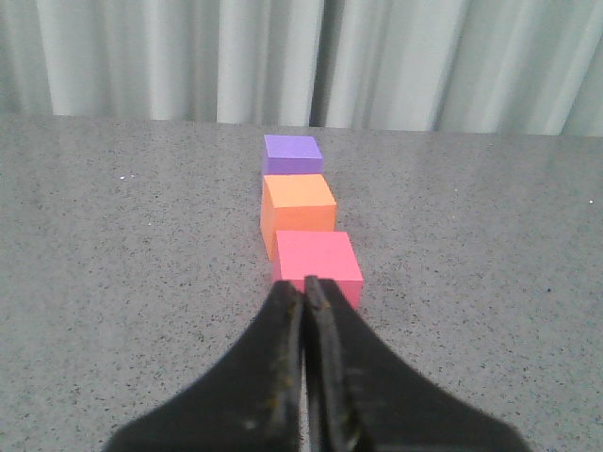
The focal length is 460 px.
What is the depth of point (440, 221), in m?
0.529
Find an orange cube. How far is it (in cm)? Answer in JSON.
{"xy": [298, 201], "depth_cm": 41.4}
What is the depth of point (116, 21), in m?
0.640
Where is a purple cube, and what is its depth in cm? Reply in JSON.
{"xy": [292, 154], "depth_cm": 50.4}
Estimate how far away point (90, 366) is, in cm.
31.8
